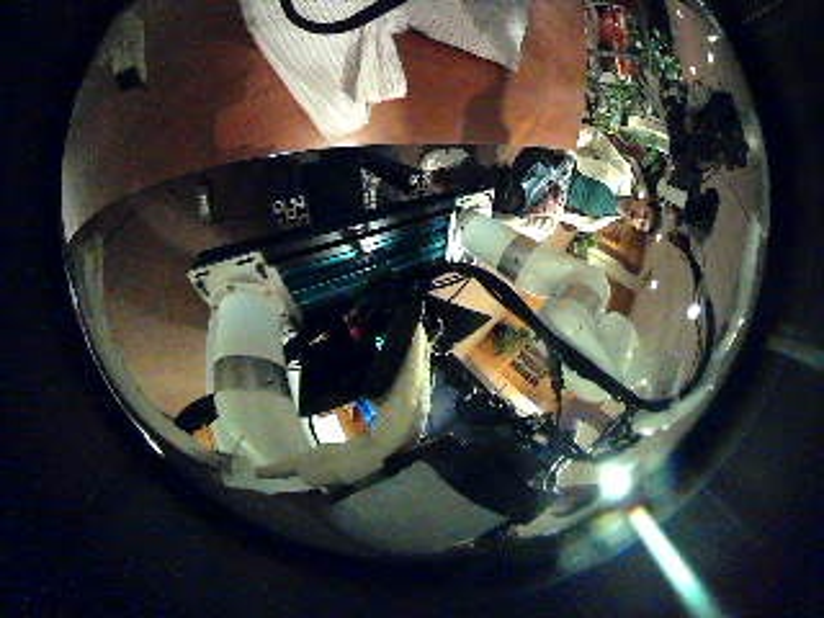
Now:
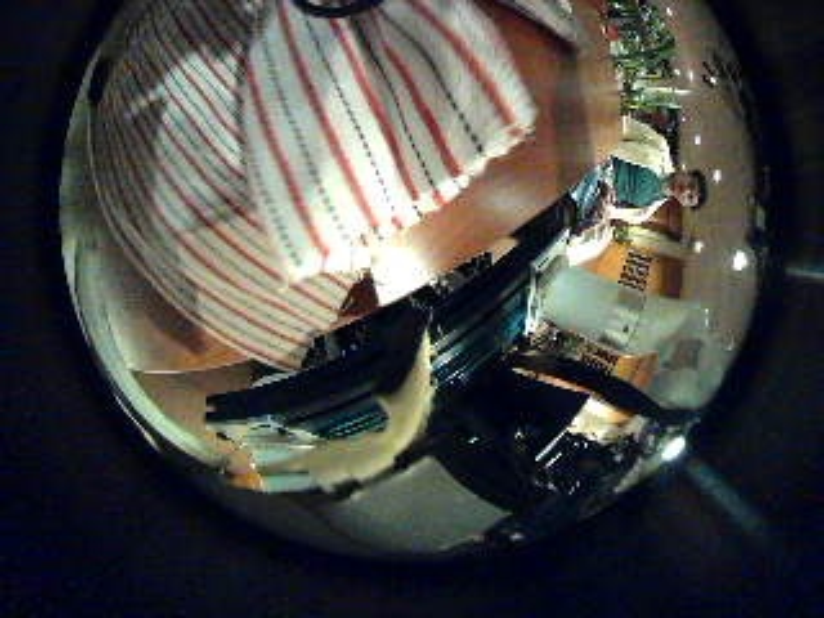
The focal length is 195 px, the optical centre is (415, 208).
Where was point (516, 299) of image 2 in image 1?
[439, 220]
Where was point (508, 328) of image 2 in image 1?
[432, 245]
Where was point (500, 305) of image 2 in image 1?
[426, 217]
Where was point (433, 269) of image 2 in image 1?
[381, 138]
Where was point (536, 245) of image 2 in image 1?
[462, 191]
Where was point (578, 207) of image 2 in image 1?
[525, 196]
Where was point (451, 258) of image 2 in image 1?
[389, 138]
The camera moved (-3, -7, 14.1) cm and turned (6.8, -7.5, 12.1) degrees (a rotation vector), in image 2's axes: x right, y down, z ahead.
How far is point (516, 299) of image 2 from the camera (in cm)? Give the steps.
Match in image 1: (439, 220)
Lens distortion: too large to triangulate
Depth by eye ~ 23.0 cm
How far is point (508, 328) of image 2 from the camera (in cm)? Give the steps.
Match in image 1: (432, 245)
Lens distortion: too large to triangulate
Depth by eye ~ 24.1 cm
